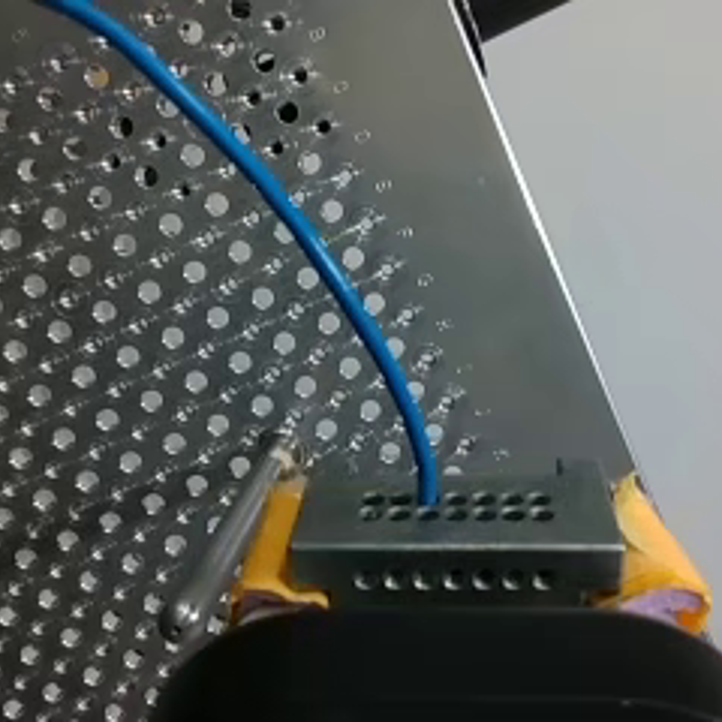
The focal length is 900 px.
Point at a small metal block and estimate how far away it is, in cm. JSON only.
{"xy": [518, 539], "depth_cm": 10.9}
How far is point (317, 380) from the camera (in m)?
0.371
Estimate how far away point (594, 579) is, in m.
0.109
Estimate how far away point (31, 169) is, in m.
0.355
